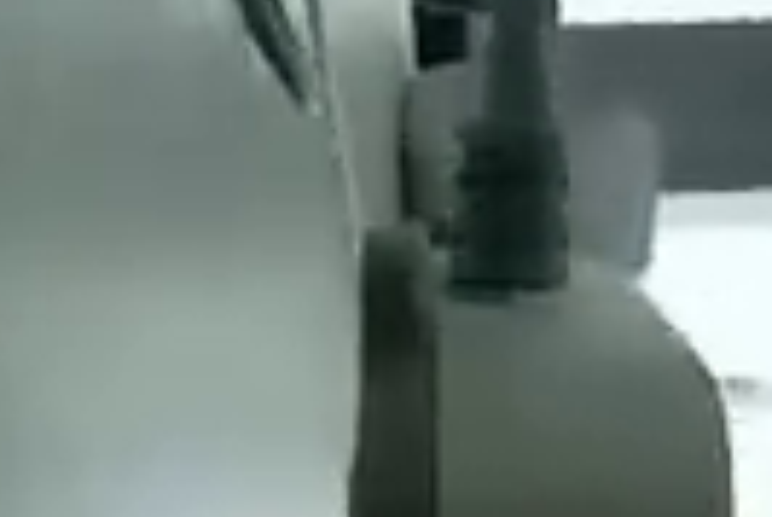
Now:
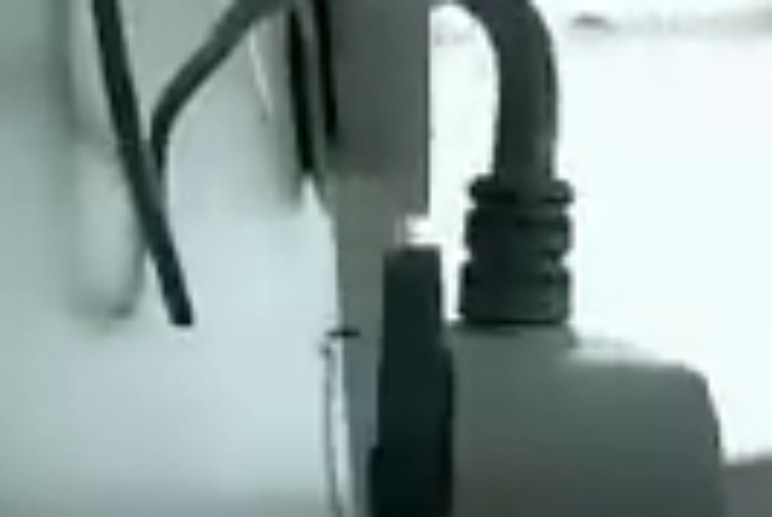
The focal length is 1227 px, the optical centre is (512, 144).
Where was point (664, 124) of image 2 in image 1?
out of view
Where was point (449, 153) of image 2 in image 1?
out of view
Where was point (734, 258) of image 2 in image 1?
out of view
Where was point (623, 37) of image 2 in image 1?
out of view
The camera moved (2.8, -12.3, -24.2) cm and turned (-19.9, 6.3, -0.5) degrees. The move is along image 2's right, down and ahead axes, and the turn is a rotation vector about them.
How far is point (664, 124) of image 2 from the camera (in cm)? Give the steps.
In image 1: out of view, so can't triangulate
Estimated depth ≈ 312.0 cm
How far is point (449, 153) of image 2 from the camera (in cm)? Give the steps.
In image 1: out of view, so can't triangulate
Estimated depth ≈ 305.9 cm
